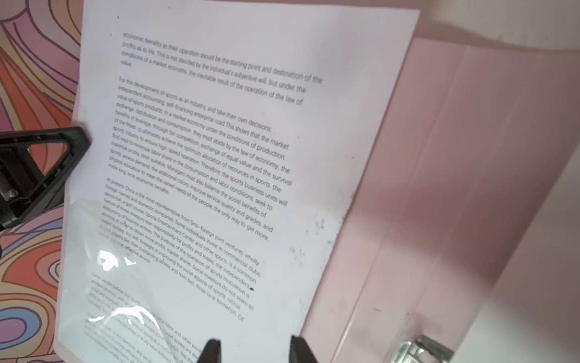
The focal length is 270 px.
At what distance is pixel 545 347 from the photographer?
99mm

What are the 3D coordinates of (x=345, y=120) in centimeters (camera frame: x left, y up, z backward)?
(-2.5, 2.7, -13.9)

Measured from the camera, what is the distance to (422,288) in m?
0.123

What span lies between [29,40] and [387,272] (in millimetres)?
601

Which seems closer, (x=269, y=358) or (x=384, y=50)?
(x=384, y=50)

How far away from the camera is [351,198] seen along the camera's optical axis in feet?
0.459

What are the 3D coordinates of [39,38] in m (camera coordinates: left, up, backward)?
(0.416, 0.223, -0.413)

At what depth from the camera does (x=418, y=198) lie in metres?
0.126

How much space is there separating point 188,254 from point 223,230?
0.035 meters

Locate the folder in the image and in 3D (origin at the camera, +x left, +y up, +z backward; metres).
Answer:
(468, 166), at (-0.066, 0.005, -0.115)

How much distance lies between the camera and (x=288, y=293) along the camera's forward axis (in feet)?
0.507

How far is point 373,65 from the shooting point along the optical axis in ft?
0.440

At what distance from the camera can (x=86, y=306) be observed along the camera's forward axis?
8.51 inches

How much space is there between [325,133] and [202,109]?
80 mm

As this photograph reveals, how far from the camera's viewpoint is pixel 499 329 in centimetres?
10.7

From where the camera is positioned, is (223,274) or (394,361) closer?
(394,361)

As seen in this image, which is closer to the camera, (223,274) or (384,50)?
(384,50)

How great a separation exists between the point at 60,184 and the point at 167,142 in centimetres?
10.5
